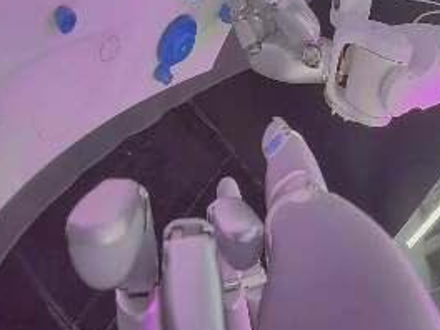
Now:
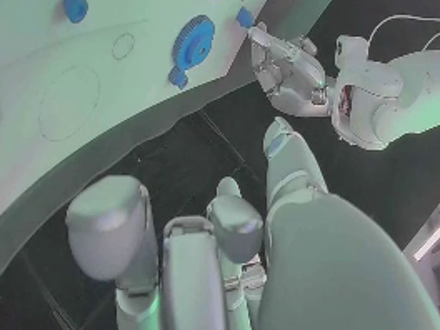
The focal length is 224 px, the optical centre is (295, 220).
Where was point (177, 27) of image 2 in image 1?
[160, 28]
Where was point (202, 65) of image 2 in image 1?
[186, 61]
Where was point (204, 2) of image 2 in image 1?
[185, 2]
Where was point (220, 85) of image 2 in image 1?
[206, 79]
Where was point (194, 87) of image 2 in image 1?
[179, 82]
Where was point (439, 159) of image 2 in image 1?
[429, 146]
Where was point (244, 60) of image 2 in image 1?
[229, 54]
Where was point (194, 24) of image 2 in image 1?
[176, 23]
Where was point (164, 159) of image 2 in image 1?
[155, 151]
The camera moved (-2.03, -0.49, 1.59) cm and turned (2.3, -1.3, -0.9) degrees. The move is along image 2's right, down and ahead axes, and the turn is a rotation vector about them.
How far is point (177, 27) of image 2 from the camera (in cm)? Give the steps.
Same point in image 1: (160, 28)
Lens distortion: too large to triangulate
Depth ≈ 18.8 cm
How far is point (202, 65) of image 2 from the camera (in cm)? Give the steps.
Same point in image 1: (186, 61)
Lens distortion: too large to triangulate
Depth ≈ 29.4 cm
